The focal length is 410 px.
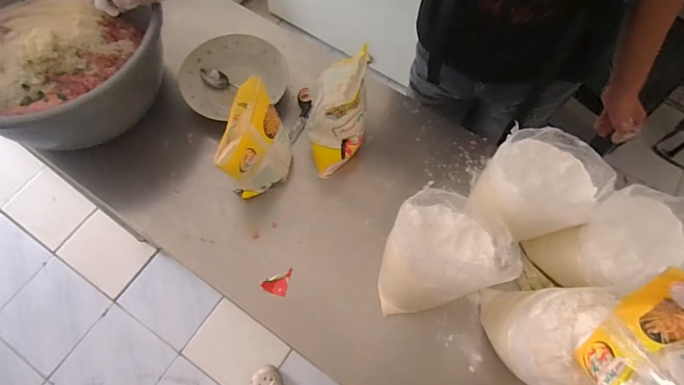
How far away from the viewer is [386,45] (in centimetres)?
172.0

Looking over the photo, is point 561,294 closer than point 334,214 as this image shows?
Yes

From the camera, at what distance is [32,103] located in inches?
24.77

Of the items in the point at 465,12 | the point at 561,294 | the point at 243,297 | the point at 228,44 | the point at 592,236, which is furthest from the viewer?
the point at 228,44

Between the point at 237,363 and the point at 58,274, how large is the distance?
0.717 metres

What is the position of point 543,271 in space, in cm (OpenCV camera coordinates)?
(31.3, 12.4, 65.5)

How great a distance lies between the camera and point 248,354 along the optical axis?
4.382ft

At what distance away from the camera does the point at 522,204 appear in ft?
1.815

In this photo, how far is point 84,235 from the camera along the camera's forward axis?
4.641 ft

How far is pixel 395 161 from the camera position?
74.3 cm

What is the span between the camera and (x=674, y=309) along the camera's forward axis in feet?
1.243

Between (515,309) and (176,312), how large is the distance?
118.3 centimetres

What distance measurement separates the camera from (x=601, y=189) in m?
0.546

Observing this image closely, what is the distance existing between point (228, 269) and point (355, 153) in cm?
29.0

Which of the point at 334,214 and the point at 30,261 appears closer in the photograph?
the point at 334,214

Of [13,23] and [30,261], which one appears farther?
[30,261]

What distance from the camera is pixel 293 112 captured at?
79.7 cm

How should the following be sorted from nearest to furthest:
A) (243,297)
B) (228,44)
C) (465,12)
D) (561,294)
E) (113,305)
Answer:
(561,294), (243,297), (465,12), (228,44), (113,305)

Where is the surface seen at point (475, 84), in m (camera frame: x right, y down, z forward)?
(0.249, -0.201, 0.789)

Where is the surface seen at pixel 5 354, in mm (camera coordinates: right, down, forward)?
(-1138, 545, 1297)

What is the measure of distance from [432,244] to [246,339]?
1.034m

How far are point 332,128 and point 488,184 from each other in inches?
9.68

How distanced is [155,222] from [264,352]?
32.84 inches
